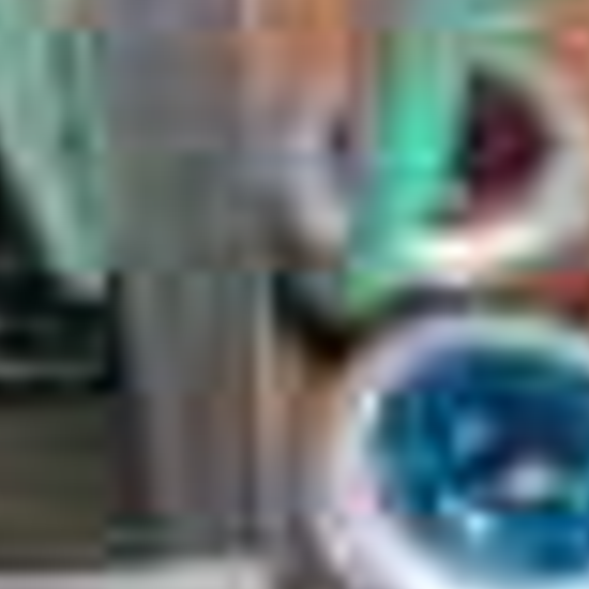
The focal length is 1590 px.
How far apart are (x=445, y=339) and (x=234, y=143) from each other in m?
0.902

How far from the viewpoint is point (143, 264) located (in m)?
1.262

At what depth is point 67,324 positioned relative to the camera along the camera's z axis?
1.695m

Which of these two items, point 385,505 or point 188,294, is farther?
point 188,294

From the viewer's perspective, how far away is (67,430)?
173.8cm

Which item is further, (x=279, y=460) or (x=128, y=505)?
(x=128, y=505)

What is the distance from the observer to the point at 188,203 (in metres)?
1.210

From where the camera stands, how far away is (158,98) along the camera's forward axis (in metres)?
1.138

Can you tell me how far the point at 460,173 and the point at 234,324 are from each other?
999 mm

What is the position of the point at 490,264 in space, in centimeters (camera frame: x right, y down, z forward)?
(3.5, -0.5, 28.6)

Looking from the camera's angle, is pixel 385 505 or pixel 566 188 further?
pixel 566 188

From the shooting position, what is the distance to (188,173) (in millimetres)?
1188

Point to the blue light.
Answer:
(475,490)

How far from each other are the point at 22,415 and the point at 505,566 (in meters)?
1.555

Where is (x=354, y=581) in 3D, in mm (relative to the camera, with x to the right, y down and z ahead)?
(9, 43, 242)

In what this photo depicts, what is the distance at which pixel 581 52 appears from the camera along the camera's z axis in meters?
0.369

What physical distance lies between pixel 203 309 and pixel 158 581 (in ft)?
1.823

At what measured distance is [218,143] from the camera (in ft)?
3.814
